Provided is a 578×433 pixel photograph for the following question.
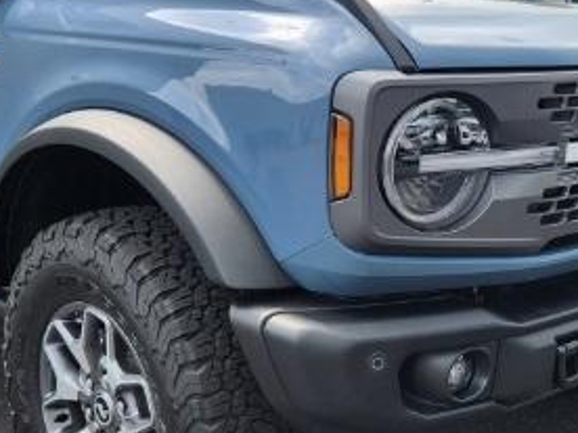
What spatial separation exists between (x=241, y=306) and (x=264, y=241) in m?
0.14

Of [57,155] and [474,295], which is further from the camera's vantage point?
[57,155]

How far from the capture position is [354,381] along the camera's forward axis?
1834 mm

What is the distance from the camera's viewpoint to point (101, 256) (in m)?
2.23

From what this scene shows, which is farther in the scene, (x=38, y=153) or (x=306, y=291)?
(x=38, y=153)

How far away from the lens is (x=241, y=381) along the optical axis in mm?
2063

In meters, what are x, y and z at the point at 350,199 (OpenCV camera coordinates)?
(0.12, -0.03, 1.83)

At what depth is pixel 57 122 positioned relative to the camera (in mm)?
2336

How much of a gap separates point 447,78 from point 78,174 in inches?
45.9

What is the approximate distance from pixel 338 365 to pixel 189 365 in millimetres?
367

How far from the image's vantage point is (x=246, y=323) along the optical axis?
1930 mm

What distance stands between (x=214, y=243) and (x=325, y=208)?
0.81 ft

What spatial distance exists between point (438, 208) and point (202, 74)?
0.57m

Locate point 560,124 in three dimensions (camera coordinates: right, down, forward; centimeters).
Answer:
(57, -19, 206)

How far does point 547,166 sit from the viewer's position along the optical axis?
2022 millimetres

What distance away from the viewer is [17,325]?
2.48m

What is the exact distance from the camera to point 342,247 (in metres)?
1.86

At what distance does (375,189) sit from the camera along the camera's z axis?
1.84 metres

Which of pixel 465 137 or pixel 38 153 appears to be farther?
pixel 38 153

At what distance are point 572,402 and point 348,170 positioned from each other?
2.05 m

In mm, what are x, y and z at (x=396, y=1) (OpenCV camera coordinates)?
(245, -491, 2245)
